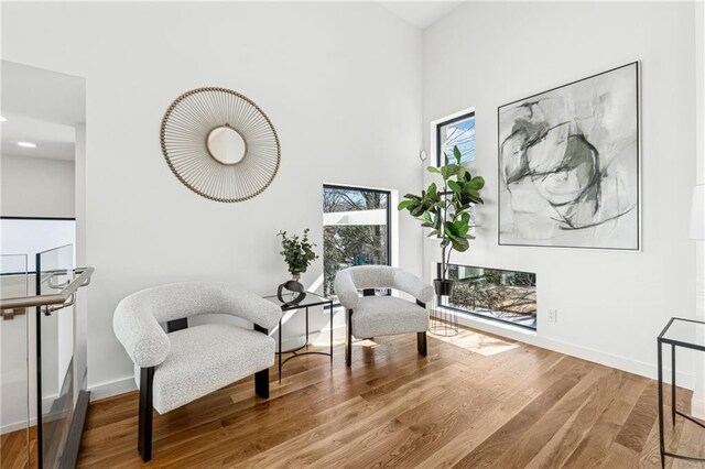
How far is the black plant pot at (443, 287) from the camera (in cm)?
334.4
